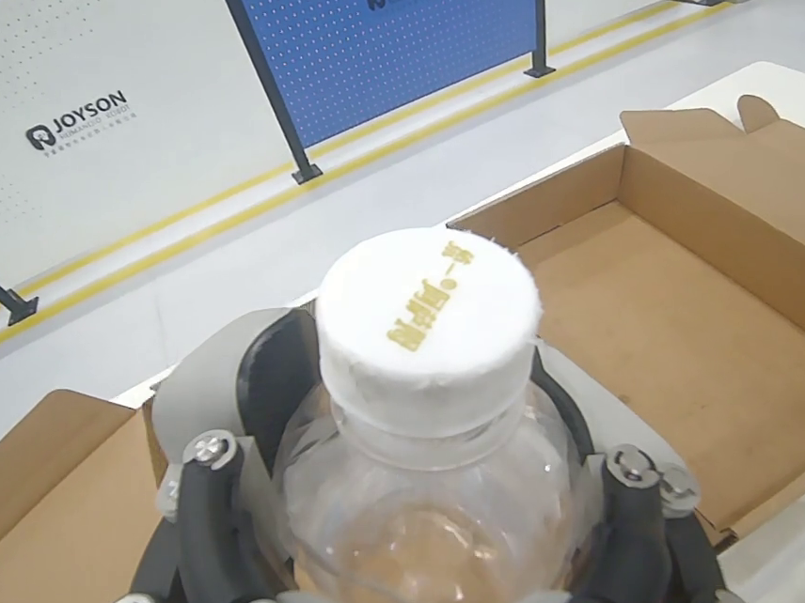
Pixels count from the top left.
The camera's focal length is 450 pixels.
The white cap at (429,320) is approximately 38 mm in width.
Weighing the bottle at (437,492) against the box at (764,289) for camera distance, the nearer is the bottle.
